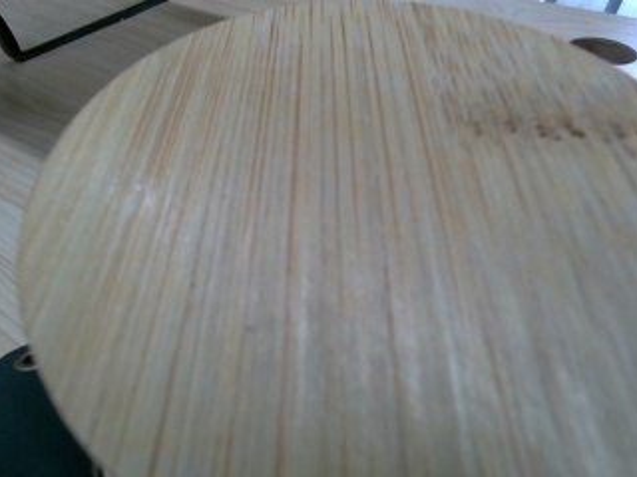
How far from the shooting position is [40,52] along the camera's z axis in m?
0.36

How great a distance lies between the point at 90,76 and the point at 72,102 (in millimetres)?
43

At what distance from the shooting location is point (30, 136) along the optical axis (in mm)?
276

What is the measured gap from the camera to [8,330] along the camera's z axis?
17.7cm

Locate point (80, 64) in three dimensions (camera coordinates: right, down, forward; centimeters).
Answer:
(-19.7, -14.5, 35.2)

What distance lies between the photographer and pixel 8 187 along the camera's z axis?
0.24 metres

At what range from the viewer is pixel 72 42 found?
384 millimetres

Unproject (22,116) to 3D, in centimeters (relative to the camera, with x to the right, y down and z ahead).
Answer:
(-20.5, -8.5, 29.3)

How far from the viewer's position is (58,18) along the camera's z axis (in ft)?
1.40

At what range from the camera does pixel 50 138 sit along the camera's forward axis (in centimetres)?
27.5

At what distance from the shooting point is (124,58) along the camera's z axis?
35.7 centimetres

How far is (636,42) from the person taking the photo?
0.36m

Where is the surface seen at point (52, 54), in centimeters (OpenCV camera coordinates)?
(-22.9, -15.9, 36.5)
